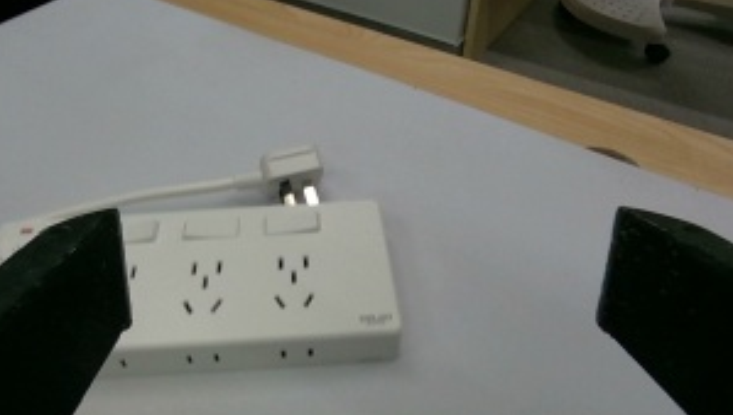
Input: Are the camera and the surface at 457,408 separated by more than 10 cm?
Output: Yes
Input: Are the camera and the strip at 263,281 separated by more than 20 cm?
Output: Yes
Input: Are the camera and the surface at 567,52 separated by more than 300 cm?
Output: No
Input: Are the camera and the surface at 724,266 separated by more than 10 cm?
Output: No
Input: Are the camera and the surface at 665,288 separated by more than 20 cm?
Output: No
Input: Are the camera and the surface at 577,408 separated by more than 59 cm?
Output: No
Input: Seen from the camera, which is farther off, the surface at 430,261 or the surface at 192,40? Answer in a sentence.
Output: Looking at the surface at 430,261 and the surface at 192,40, the one further back is the surface at 192,40.
